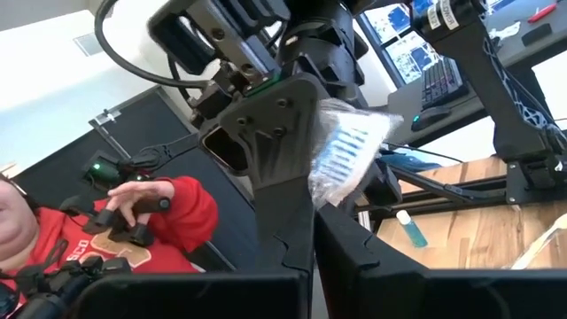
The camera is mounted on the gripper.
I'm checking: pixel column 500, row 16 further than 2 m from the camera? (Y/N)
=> N
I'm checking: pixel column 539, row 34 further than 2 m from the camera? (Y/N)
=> N
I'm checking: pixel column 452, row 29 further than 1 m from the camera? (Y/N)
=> N
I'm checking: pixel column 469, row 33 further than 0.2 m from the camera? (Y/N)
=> Y
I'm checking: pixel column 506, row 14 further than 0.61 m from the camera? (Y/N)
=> Y
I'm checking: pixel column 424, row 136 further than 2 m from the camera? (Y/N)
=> N
